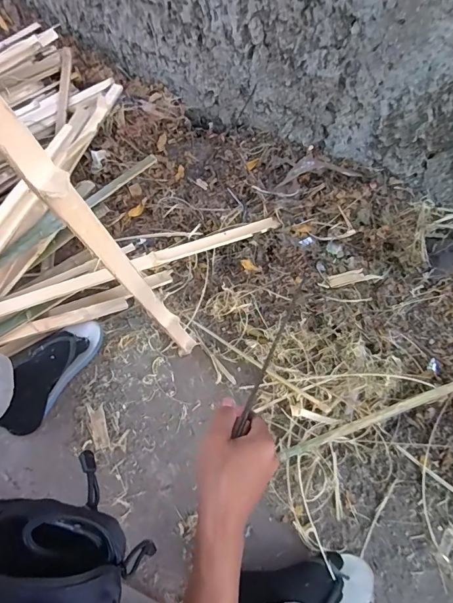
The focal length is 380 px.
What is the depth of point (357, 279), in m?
0.835
